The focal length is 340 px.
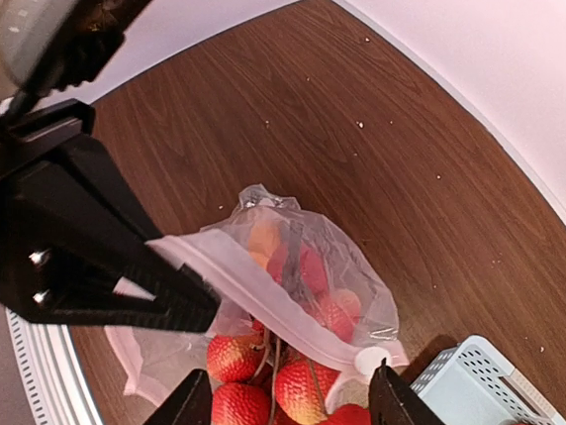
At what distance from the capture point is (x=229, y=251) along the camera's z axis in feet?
0.348

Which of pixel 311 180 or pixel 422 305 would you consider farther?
pixel 311 180

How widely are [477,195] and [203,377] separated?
44.5 centimetres

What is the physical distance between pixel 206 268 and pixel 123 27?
0.257 ft

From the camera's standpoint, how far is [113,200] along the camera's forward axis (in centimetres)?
10.1

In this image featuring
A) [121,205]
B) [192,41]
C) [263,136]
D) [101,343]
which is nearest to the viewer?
[121,205]

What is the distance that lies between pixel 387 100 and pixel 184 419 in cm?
51.8

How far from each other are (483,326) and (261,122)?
1.384 feet

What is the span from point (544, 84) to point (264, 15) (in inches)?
21.45

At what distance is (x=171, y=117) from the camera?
52.7 centimetres

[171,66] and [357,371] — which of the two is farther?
[171,66]

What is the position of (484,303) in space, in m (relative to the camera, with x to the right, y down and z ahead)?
(0.250, 0.114, 0.357)

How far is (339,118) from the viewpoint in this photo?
489 mm

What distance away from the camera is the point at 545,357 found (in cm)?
31.4

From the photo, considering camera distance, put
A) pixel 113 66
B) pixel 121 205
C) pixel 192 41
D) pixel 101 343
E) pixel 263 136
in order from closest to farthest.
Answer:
pixel 121 205, pixel 101 343, pixel 263 136, pixel 113 66, pixel 192 41

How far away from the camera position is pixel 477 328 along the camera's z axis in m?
0.346

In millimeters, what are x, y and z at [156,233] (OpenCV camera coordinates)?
(-42, 7, 107)

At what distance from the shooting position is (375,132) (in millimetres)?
472

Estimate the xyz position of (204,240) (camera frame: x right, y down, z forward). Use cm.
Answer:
(-2.5, 0.9, 10.4)

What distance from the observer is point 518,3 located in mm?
301

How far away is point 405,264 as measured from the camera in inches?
15.40

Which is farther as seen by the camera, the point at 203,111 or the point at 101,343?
the point at 203,111

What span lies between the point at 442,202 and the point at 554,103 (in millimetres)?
220
